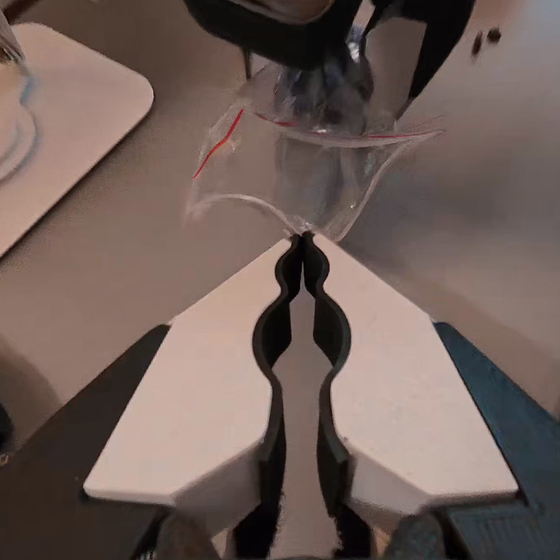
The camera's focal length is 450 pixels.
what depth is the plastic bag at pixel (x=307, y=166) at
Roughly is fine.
Along the camera's viewing axis, the plastic bag at pixel (x=307, y=166) is 7 in out.
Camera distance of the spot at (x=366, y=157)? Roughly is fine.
From where the picture was taken, the spot at (x=366, y=157) is about 7 in away.
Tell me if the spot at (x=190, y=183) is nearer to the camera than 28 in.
Yes
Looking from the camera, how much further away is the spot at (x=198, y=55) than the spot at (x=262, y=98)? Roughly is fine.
Relative to the spot at (x=262, y=98), the spot at (x=198, y=55) is further back by 8 in.
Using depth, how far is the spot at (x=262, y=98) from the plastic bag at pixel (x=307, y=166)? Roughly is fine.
The actual distance between the spot at (x=262, y=98) and the plastic bag at pixel (x=307, y=166) is close to 1 in.
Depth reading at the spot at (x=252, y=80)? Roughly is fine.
The z-distance from the camera to the spot at (x=252, y=80) is 7 in.
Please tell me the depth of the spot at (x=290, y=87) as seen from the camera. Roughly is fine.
Seen from the camera, the spot at (x=290, y=87) lies at a depth of 6 in.
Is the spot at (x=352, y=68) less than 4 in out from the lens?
No
